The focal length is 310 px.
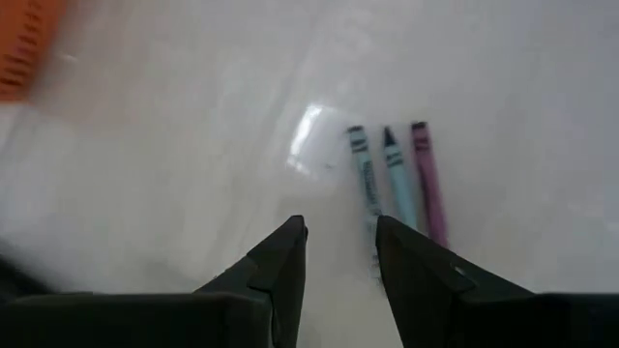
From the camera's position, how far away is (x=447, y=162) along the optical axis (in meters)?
0.153

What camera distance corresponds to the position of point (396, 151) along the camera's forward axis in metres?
0.154

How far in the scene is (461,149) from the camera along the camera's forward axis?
0.498 ft

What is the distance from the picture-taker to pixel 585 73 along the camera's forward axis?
0.147m

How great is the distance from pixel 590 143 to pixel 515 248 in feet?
0.199

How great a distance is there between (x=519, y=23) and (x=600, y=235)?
10.8cm

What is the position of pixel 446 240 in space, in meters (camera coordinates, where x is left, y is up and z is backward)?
(-0.065, -0.031, -0.152)

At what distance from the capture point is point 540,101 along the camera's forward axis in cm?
14.8

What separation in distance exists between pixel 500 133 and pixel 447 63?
0.043 metres

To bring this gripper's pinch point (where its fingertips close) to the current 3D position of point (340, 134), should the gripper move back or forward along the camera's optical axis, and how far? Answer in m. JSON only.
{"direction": "forward", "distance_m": 0.050}

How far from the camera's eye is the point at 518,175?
149 millimetres

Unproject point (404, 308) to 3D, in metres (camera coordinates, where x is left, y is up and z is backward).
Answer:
(-0.024, -0.035, -0.082)

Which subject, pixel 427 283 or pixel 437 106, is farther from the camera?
pixel 437 106

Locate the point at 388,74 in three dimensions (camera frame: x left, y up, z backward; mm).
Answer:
(-38, 51, -156)

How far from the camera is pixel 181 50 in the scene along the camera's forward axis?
0.166 m

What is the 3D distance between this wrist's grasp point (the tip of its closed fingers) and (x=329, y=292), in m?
0.062

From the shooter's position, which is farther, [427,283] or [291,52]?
[291,52]

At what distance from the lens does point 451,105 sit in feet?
0.502

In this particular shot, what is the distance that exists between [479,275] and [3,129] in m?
0.238

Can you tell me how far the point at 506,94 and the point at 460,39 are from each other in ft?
0.114

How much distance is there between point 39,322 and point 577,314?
0.062m

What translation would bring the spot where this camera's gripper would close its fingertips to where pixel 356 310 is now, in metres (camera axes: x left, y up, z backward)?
(-0.012, -0.048, -0.046)

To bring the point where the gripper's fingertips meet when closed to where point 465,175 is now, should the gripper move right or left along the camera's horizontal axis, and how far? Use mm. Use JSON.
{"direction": "right", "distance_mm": 64}

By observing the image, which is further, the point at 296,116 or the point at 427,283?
the point at 296,116

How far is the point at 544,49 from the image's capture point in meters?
0.149
